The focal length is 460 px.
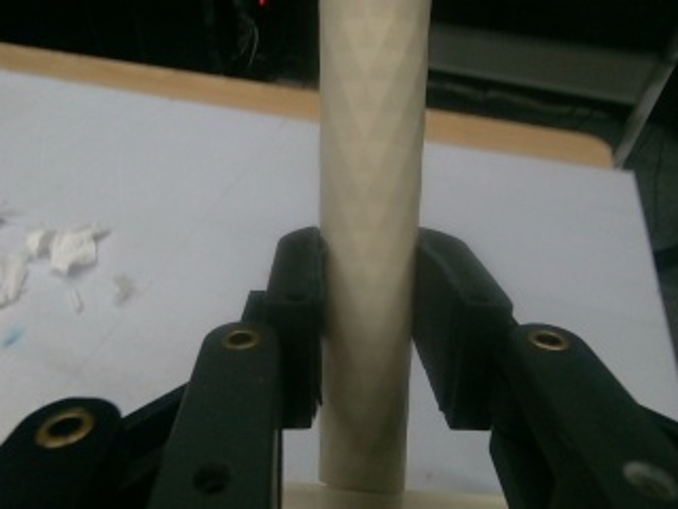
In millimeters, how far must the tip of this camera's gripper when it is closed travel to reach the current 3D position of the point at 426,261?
23

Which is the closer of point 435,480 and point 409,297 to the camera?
point 409,297

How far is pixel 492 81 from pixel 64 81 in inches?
55.59

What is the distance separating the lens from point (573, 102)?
1.63m

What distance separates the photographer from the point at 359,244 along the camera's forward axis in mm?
92

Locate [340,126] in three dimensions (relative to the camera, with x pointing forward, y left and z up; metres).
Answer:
(0.089, 0.000, 0.025)

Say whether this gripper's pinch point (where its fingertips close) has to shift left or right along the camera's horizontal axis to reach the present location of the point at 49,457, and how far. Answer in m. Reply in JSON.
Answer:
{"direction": "left", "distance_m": 0.041}

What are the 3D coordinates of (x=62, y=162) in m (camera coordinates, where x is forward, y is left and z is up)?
(0.356, 0.218, 0.073)

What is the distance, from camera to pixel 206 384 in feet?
0.20

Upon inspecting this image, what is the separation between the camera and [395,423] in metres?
0.10

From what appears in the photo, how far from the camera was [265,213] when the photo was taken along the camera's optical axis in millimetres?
315

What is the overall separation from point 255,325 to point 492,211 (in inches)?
10.90

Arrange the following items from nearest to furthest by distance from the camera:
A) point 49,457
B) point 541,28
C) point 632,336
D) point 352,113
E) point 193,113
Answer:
1. point 49,457
2. point 352,113
3. point 632,336
4. point 193,113
5. point 541,28

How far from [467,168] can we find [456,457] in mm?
228

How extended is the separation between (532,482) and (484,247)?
240 millimetres

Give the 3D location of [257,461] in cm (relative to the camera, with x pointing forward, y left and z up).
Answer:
(5.0, 0.9, -2.3)

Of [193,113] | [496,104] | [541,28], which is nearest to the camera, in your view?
[193,113]

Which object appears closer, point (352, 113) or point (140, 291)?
point (352, 113)

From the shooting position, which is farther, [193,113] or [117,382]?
[193,113]

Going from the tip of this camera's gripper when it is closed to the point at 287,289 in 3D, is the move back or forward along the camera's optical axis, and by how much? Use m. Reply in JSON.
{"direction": "back", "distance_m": 0.032}

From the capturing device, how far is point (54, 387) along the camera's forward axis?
0.710 ft

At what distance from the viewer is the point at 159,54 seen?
144.8cm

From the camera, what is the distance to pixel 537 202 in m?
0.33

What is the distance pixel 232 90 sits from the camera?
1.614 ft

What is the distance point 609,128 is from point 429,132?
4.974ft

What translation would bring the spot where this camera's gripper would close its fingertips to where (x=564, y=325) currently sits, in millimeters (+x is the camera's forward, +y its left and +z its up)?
(139, -116, -32)

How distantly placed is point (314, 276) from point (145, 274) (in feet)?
0.71
